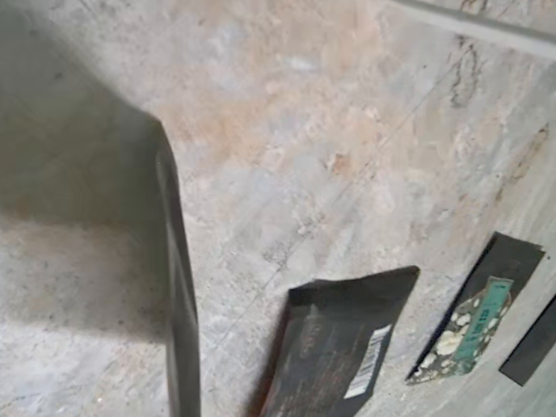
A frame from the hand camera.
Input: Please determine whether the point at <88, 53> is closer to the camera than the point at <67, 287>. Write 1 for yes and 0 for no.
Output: 1
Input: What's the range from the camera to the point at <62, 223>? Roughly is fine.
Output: It's 12 centimetres away.
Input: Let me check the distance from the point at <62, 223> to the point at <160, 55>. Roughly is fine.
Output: I'd say 4 centimetres.
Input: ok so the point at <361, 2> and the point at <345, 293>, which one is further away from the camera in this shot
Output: The more distant is the point at <345, 293>.
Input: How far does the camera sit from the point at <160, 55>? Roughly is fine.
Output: The point at <160, 55> sits about 12 centimetres away.
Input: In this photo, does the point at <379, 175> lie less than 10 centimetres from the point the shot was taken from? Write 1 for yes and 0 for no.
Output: 0
